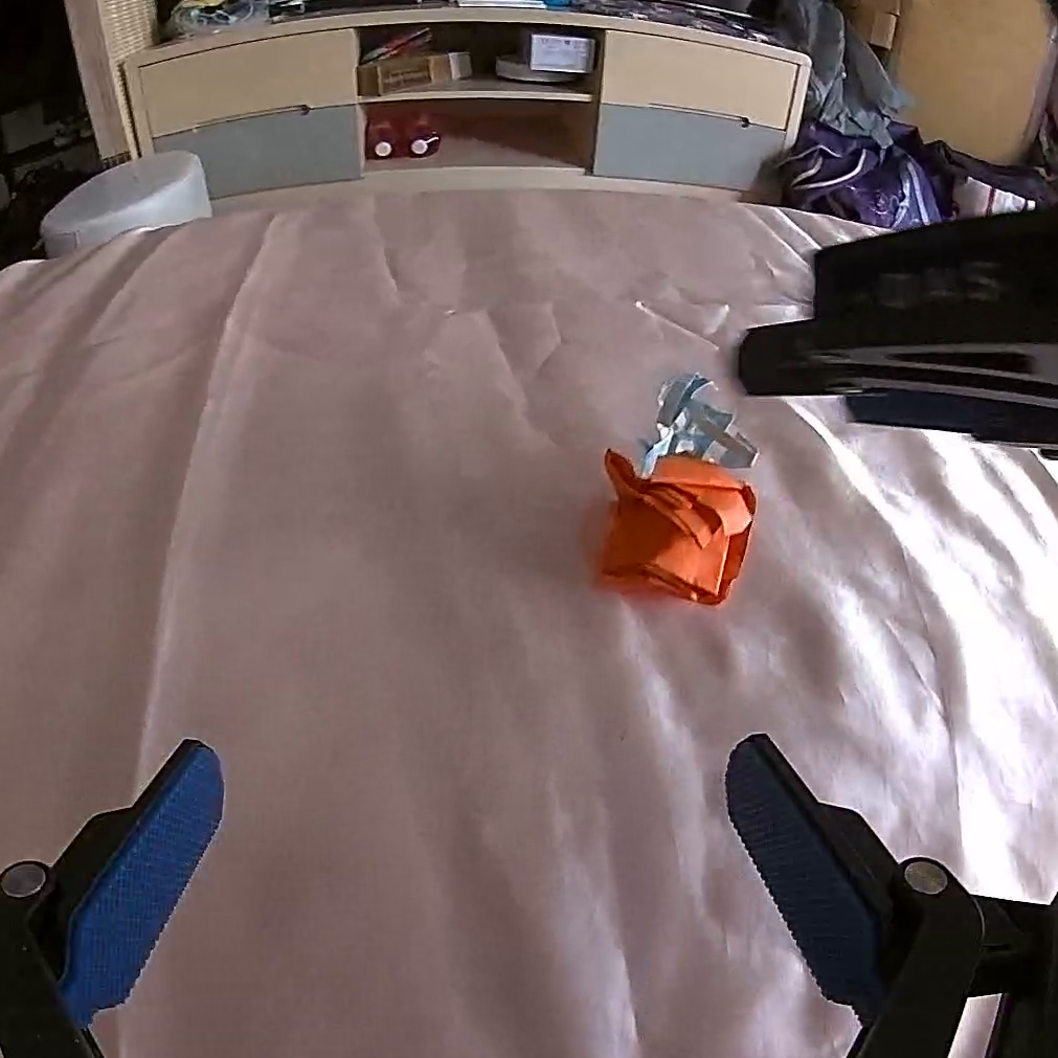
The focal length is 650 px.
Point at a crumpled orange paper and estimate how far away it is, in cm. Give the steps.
Position in the image: (676, 533)
Endpoints: (657, 588), (687, 455)
Apparent span = √((687 − 657)² + (588 − 455)²) = 136 px
True span ≈ 3.9 cm
Depth = focal length × true span / apparent span = 650 × 3.9 / 136 = 18.6 cm
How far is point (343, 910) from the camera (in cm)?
12.7
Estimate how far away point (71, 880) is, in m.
0.07
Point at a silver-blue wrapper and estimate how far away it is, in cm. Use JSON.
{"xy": [692, 425], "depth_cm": 18.5}
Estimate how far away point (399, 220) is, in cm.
33.3
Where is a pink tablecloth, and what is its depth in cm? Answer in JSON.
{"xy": [288, 543], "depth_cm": 18.9}
